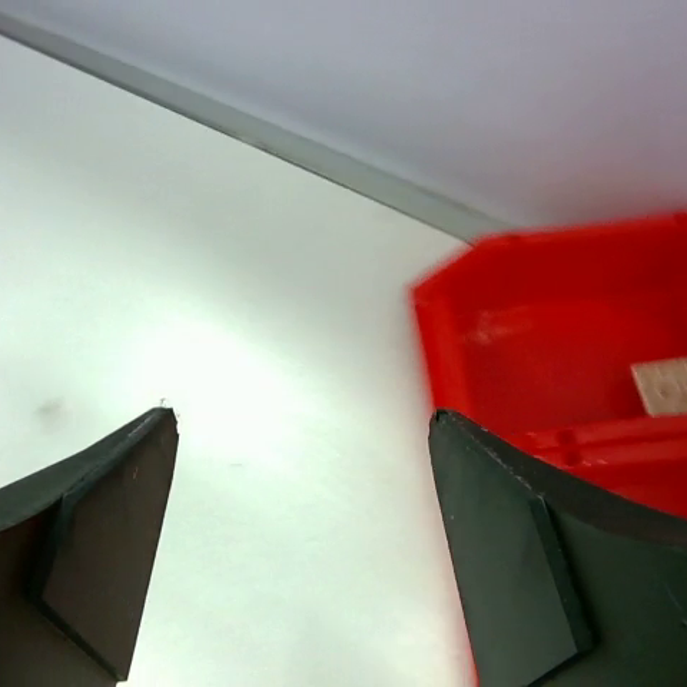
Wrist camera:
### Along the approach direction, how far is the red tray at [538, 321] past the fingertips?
168 millimetres

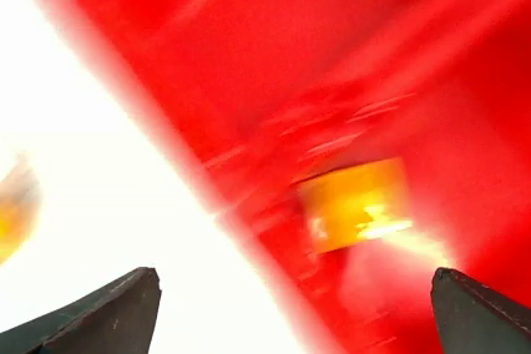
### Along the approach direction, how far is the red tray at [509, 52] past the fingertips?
127 millimetres

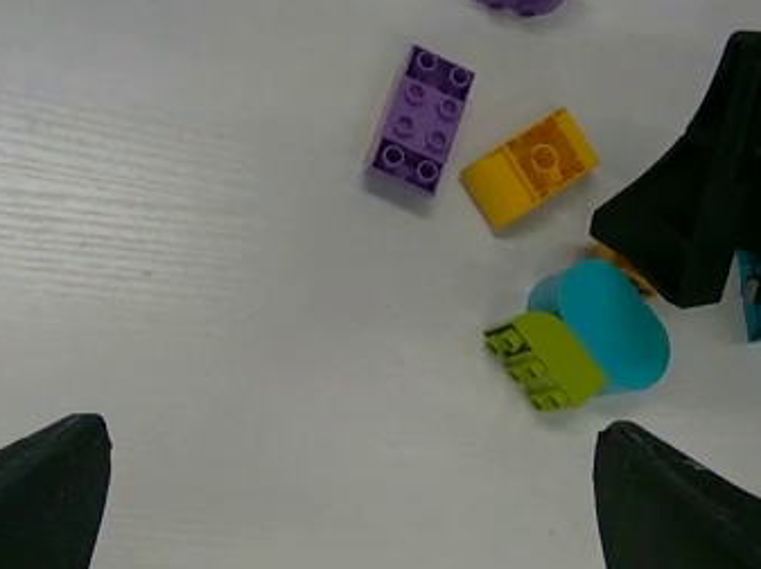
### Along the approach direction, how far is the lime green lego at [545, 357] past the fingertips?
145 millimetres

